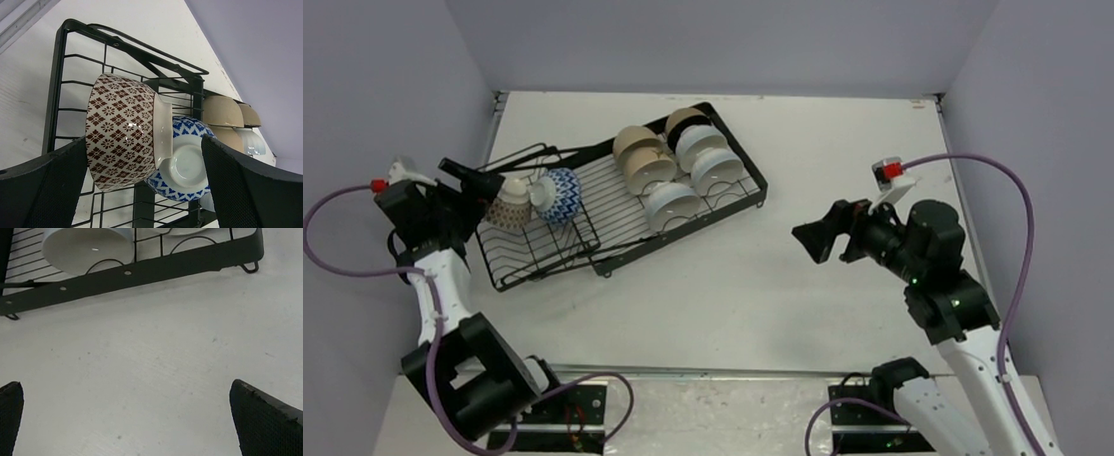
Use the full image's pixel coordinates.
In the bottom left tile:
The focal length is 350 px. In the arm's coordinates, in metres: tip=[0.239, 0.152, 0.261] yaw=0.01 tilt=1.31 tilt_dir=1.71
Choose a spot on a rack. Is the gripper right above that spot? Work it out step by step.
Rack: pixel (105, 279)
Spot straight below the gripper: (234, 441)
Gap right in the picture ≈ -0.127 m
Gap up in the picture ≈ 0.197 m
Picture right, in the arm's axes = (cos(yaw), sin(yaw)) = (cos(0.01), sin(0.01)) = (1.000, 0.010)
Picture up, in the arm's axes = (-sin(yaw), cos(yaw)) = (-0.010, 1.000)
Move = gap right × picture right + gap up × picture up = -0.127 × (1.000, 0.010) + 0.197 × (-0.010, 1.000) = (-0.129, 0.196) m
New position = tip + move = (0.239, 0.152) + (-0.129, 0.196) = (0.110, 0.348) m
Distance to move = √((-0.129)² + 0.196²) = 0.235 m
Lined up (within 0.02 m)? 0.235 ≥ 0.02, so no
